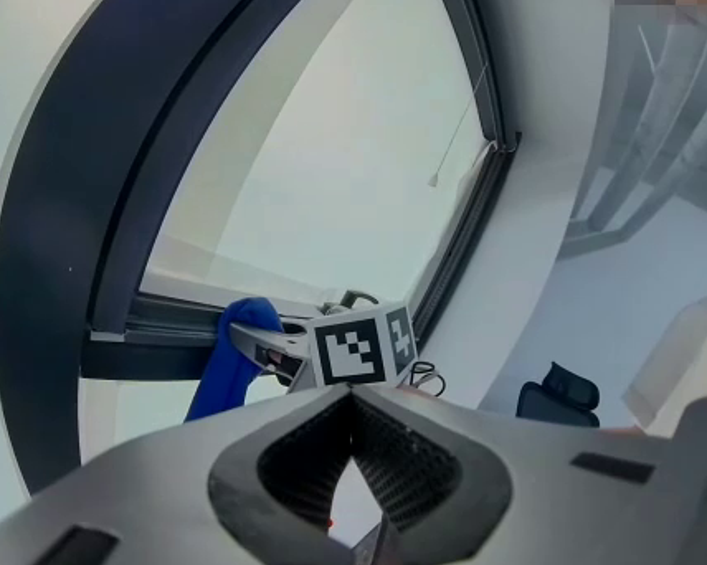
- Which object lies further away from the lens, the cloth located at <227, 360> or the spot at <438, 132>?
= spot at <438, 132>
